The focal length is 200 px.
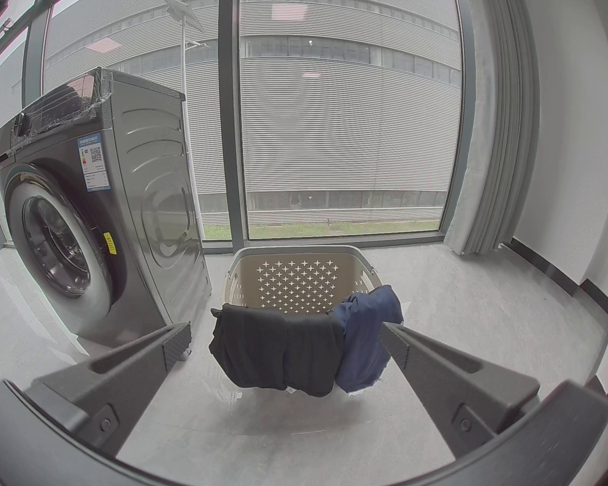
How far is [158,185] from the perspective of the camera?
0.435 metres

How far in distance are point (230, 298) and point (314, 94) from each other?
102.4cm

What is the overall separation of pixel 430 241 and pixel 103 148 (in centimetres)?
173.7

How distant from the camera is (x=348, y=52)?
0.803 meters

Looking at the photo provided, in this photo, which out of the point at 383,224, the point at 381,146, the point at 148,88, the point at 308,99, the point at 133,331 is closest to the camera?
the point at 148,88

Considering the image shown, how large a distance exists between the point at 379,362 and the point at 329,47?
1324mm

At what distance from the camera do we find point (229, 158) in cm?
85.4

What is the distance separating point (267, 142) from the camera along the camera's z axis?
98.5 centimetres

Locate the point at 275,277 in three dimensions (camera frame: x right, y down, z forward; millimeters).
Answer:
(-91, 111, 657)

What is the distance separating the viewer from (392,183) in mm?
1224

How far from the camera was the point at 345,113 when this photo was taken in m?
0.973

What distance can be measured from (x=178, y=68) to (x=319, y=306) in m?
1.294

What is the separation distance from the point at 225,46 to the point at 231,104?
0.907 ft

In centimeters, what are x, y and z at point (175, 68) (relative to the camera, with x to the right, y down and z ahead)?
(-63.1, -87.3, 68.3)

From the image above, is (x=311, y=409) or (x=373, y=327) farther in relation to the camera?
(x=311, y=409)

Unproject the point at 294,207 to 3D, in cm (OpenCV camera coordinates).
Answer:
(-5.5, -21.0, 119.4)

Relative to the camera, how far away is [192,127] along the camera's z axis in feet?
2.819

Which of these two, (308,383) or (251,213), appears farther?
(251,213)

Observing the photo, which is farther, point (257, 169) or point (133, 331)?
point (257, 169)

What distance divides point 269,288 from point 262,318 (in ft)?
0.948

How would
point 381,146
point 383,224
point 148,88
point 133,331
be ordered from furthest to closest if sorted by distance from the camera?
point 383,224, point 381,146, point 133,331, point 148,88

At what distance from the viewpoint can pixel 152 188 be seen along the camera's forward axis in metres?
0.409

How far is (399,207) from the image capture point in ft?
4.327
